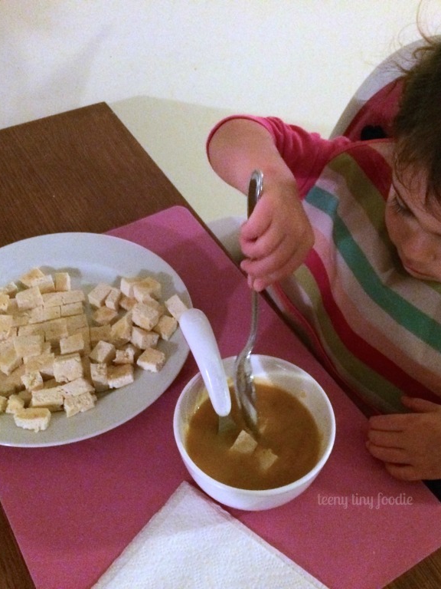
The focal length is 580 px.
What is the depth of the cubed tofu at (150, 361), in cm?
64.5
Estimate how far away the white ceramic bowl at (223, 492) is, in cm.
57.2
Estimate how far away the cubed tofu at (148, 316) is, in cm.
67.5
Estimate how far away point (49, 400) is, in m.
0.609
